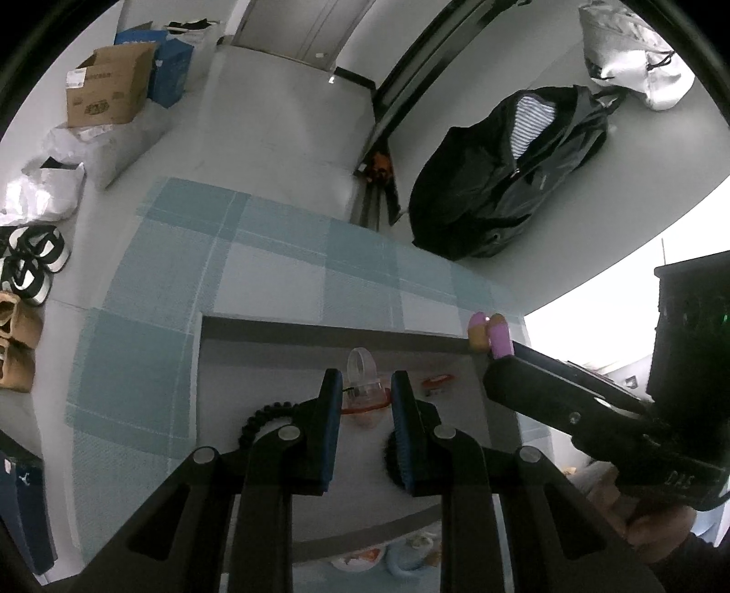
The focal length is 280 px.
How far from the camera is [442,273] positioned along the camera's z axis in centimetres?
28.6

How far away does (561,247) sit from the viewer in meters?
0.40

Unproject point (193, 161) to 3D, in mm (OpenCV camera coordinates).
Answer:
(-538, -469, 670)

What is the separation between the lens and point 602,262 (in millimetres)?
322

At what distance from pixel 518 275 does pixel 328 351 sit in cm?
46.8

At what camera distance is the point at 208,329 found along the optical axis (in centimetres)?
10.1

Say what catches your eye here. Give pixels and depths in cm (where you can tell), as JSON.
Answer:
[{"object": "cardboard box", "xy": [110, 86]}, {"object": "light blue ring", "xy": [407, 560]}, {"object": "grey tray", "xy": [318, 331], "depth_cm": 12.1}, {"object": "red cord", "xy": [368, 409]}, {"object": "small white dish", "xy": [360, 558]}, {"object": "blue checked cloth", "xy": [274, 282], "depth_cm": 18.4}]

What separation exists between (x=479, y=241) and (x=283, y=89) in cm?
143.4

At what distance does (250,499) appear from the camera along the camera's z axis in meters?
0.05

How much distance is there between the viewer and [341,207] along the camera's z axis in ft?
2.97

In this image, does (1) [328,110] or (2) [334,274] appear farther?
(1) [328,110]

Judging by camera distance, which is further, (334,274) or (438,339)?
(334,274)

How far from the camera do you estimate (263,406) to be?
0.465 ft

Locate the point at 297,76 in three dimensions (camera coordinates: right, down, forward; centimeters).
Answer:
(-42.8, -149.7, 129.5)

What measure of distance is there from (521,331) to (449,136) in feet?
1.49

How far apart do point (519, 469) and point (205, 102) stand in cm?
139.4

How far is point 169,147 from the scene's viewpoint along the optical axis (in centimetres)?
64.0

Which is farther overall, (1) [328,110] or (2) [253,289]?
(1) [328,110]
